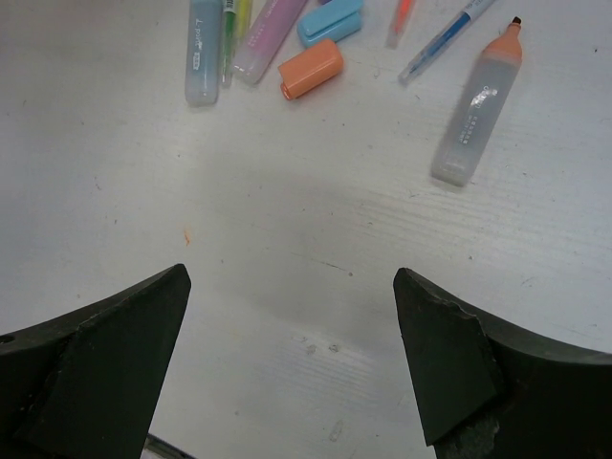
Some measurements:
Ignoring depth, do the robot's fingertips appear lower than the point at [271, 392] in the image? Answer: no
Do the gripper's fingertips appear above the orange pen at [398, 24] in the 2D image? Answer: no
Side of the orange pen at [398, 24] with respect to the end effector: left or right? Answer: right
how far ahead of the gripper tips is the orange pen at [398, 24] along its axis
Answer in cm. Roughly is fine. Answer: 18
